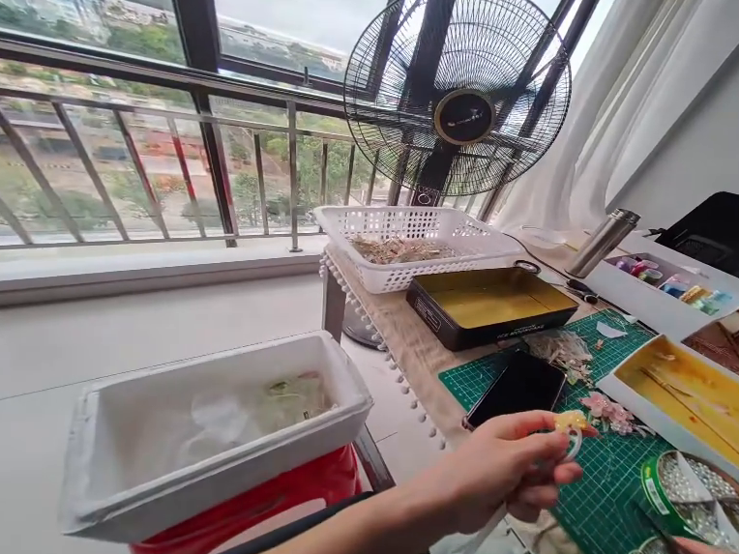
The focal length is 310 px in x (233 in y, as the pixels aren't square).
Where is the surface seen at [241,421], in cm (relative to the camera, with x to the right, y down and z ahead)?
(-16.4, 25.5, 45.6)

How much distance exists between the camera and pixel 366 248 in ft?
2.043

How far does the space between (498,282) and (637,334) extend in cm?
28.5

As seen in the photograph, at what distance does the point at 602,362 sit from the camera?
40.6cm

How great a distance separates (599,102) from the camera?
55.29 inches

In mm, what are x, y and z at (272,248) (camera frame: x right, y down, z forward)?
(-461, -190, 1665)

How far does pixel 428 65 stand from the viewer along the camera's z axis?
129.2cm

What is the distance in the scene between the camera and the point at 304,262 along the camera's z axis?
1.307m

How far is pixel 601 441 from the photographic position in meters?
0.299

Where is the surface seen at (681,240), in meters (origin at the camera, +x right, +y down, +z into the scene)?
(1.991, -0.316, 1.570)

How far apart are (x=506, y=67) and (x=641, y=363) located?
1759 mm

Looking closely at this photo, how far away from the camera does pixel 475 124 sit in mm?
947

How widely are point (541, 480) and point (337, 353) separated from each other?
0.367 m

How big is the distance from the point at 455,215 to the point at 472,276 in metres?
0.214

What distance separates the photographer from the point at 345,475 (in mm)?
605

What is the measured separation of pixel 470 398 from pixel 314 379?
36.1 cm

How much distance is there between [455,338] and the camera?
386 mm
